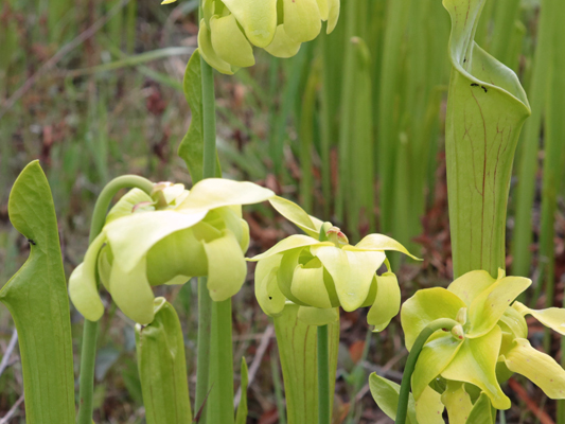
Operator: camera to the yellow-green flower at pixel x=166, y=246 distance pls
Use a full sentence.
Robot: Seen from the camera, the yellow-green flower at pixel x=166, y=246 lies at a depth of 428 mm.
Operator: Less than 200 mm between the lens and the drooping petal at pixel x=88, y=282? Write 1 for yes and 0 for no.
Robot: 0
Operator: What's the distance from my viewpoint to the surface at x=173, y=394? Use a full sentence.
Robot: As far as I can tell, the surface at x=173, y=394 is 578 mm from the camera.
